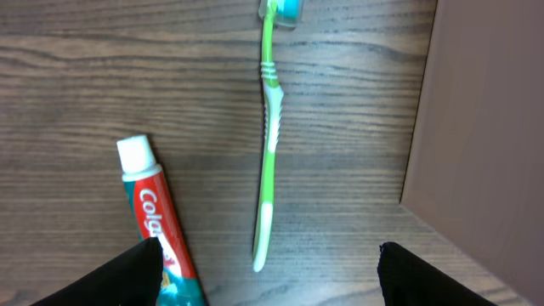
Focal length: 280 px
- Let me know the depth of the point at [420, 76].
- About 16.7 cm
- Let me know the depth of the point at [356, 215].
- About 18.2 cm
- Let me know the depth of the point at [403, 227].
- About 18.4 cm
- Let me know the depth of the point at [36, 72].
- About 16.0 cm
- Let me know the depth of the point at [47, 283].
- About 18.5 cm
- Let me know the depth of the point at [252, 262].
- About 18.6 cm
